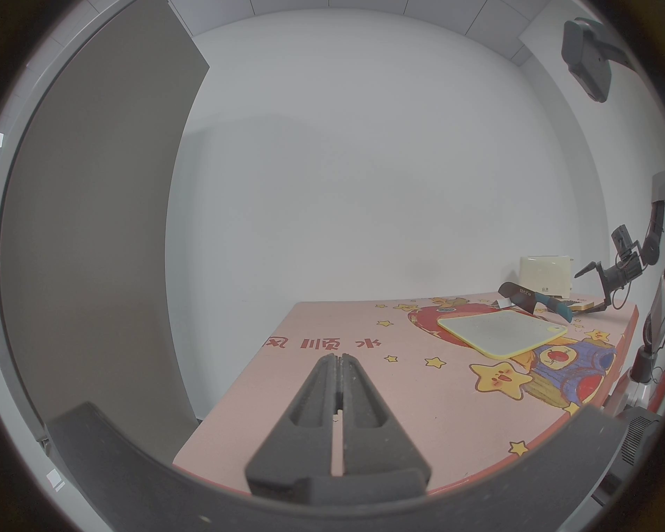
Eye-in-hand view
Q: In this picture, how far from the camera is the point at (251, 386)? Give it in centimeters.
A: approx. 17.7 centimeters
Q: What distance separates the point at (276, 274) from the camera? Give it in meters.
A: approx. 0.627 meters
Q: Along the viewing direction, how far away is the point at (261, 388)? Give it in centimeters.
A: approx. 17.6 centimeters
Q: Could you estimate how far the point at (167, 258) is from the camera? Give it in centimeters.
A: approx. 61.8 centimeters
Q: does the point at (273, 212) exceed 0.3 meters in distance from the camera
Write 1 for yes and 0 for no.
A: 1
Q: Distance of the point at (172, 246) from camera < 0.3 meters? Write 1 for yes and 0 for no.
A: 0
